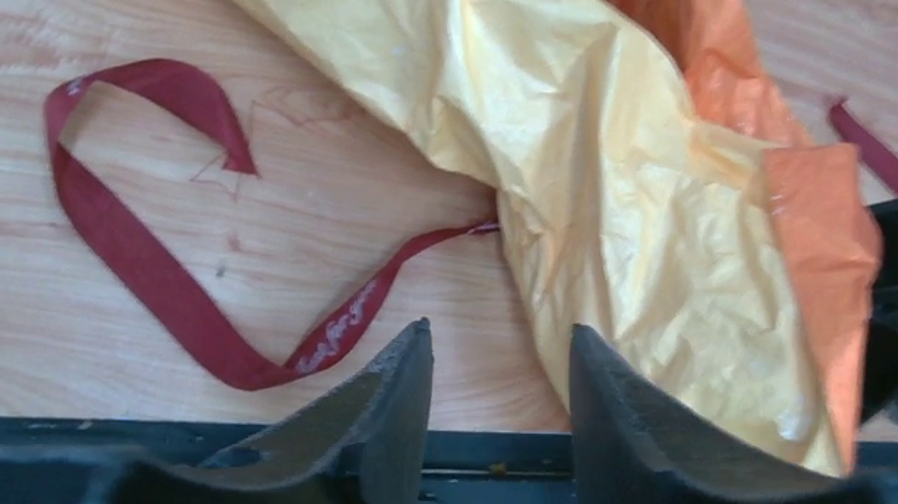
What's the horizontal offset of the orange-yellow paper located at 427,6 from the tool tip in this view? Measure in millimeters. Roughly is fine.
Answer:
32 millimetres left
Sideways adjustment for the dark red ribbon located at 172,84? Measure in millimeters. Roughly is fine.
Answer:
158 millimetres left
How far does the hand need to go straight ahead to be even with the dark red ribbon located at 172,84? Measure in millimeters. Roughly is fine.
Answer:
~173 millimetres
What distance along the pointing axis separates the jaws from the orange-yellow paper located at 427,6? Measure in millimeters. Roughly is fine.
Answer:
~171 millimetres
